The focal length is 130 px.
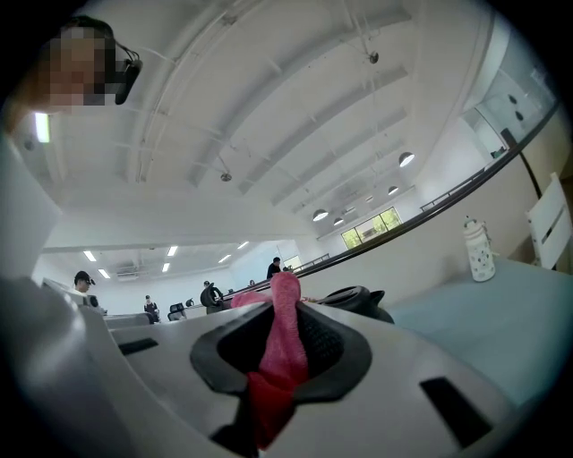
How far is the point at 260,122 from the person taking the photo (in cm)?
216.6

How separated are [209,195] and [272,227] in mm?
2166

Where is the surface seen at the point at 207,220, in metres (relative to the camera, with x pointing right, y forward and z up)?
(-1.733, 2.708, 0.295)

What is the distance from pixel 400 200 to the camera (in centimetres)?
463.6

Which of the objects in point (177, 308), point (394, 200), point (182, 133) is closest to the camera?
point (182, 133)

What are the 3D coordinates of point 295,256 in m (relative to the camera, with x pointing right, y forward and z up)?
(0.365, 5.400, -0.915)

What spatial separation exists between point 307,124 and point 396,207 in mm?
4941

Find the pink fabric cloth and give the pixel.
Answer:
[279, 344]

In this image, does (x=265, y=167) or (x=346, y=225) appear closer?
(x=265, y=167)

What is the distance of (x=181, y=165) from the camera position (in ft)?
6.962

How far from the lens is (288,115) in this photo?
2.242 meters

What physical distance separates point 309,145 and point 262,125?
140.4 cm

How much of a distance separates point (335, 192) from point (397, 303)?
5.975m

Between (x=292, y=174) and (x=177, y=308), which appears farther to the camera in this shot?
(x=292, y=174)

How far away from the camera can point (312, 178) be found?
4217 millimetres

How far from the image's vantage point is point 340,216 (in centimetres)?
590.6

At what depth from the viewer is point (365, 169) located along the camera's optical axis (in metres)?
4.386

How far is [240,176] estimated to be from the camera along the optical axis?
3309 millimetres
